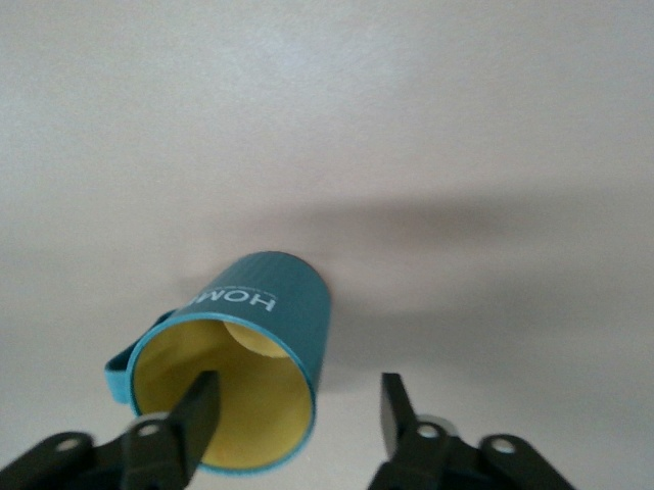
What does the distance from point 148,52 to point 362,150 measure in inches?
5.23

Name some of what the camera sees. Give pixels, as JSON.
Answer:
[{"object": "small dark teal cup", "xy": [239, 358]}]

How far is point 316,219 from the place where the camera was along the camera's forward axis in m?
0.24

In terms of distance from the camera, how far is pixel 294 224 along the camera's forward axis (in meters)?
0.24

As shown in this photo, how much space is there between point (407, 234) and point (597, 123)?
0.378 ft

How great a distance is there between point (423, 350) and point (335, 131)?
146 mm

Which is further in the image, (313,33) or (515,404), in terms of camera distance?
(515,404)

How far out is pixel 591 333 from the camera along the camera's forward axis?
23.9cm

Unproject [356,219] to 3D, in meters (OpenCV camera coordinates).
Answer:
(0.016, -0.016, 0.233)

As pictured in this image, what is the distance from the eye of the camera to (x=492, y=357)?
0.820 feet

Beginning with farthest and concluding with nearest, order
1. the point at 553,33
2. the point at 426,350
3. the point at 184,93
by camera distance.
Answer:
the point at 426,350 > the point at 184,93 > the point at 553,33

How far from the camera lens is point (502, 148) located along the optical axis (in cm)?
21.6

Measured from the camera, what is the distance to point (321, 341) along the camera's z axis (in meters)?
0.19

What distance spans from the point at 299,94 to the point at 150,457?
18.4 cm

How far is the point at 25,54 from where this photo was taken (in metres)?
0.23

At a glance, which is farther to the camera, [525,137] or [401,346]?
[401,346]

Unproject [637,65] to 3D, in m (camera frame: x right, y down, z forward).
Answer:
(0.156, -0.092, 0.198)

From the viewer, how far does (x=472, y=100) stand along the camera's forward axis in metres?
0.21
